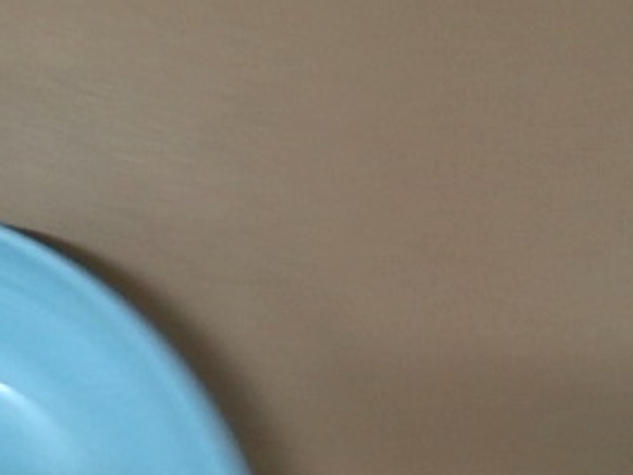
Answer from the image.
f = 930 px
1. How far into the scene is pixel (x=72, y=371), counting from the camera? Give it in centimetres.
Roughly 22.3 cm
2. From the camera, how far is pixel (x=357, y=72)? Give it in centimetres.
Roughly 23.0 cm
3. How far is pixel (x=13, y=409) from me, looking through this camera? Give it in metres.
Roughly 0.227 m
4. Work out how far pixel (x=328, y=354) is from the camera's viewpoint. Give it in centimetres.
Roughly 22.7 cm
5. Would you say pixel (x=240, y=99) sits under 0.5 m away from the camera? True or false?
True
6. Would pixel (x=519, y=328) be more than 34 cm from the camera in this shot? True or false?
False
